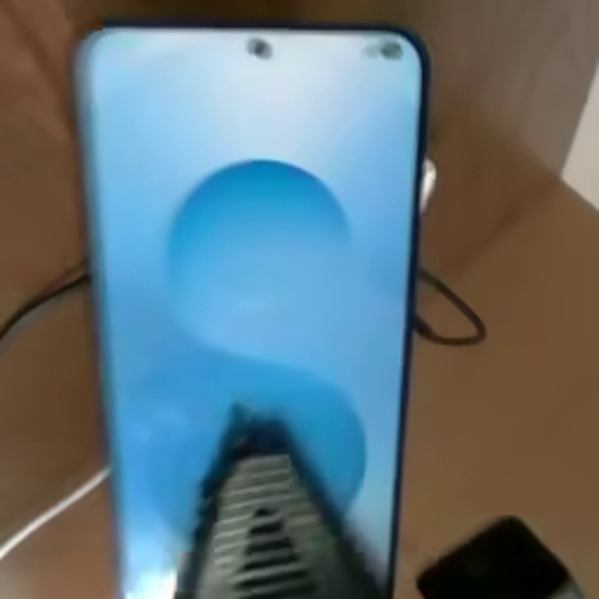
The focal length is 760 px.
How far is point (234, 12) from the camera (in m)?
0.274
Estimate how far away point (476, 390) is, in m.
0.856
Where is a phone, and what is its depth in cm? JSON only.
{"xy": [250, 122], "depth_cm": 15.8}
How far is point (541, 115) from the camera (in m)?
0.642
